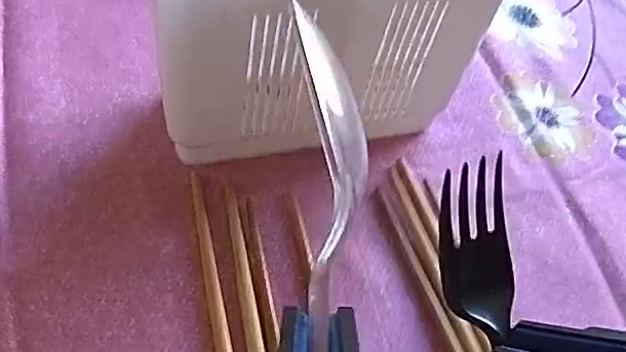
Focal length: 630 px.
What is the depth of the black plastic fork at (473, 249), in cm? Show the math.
Physical size ≈ 2.2 cm
Opposite edges: (439, 253), (508, 246)
Size in the image = √((508 − 439)² + (253 − 246)²) = 69 px
Depth = focal length × physical size ÷ size in the image = 630 × 2.2 ÷ 69 = 20.1 cm
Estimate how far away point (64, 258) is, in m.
0.255
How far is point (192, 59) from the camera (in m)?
0.224
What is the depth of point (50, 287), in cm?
24.7
